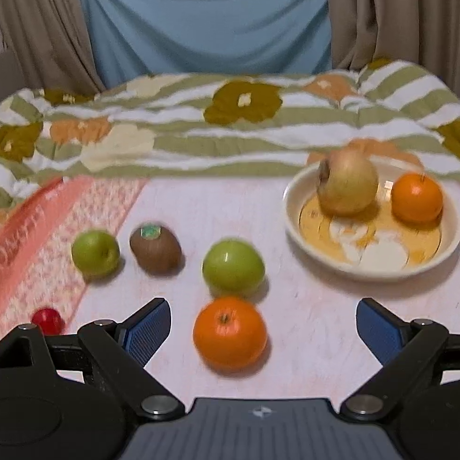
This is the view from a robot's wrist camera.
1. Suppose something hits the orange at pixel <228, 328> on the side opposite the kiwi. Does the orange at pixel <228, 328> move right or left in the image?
Left
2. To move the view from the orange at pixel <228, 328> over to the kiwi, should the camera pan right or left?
Left
